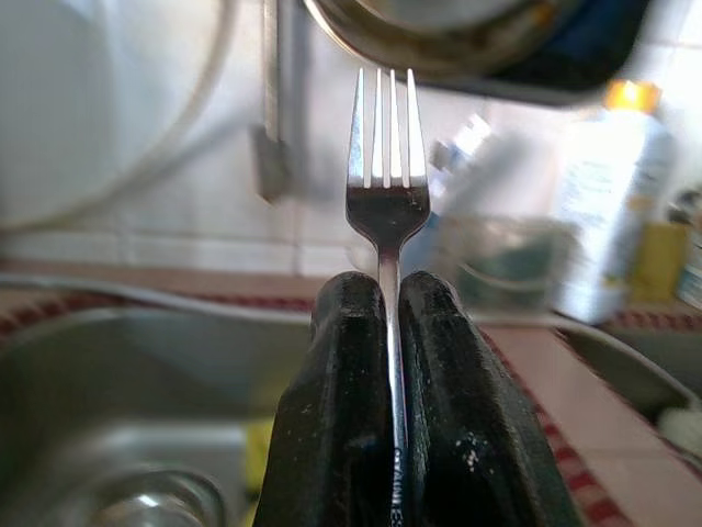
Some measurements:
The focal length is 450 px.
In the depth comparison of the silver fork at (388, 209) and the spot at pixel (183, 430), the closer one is the silver fork at (388, 209).
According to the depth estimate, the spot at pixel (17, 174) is 43.9 cm from the camera.
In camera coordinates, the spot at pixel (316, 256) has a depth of 49.9 cm.
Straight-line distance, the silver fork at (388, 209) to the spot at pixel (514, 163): 39.8 cm.
